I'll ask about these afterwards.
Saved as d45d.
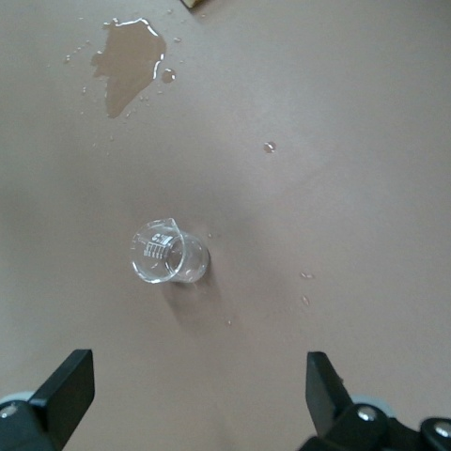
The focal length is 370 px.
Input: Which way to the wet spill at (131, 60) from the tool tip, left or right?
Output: Left
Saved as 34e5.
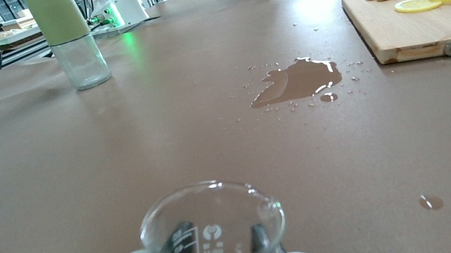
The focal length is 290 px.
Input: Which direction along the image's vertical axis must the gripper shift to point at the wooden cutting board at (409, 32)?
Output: Up
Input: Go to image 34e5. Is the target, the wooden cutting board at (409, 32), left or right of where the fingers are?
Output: Right
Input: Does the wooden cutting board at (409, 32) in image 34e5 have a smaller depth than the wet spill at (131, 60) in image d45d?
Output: Yes
